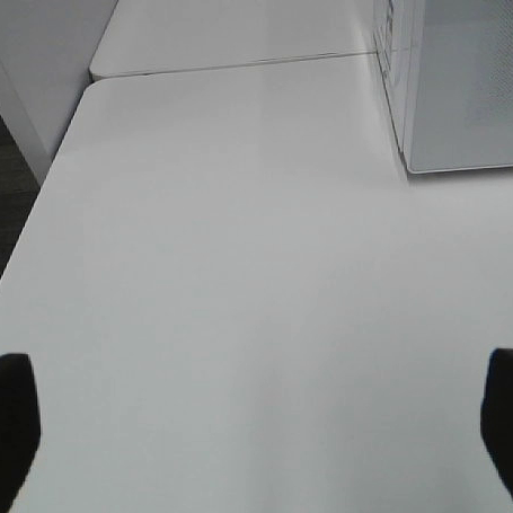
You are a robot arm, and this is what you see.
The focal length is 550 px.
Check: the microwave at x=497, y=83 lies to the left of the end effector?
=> no
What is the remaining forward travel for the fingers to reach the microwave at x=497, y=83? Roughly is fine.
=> 35 cm
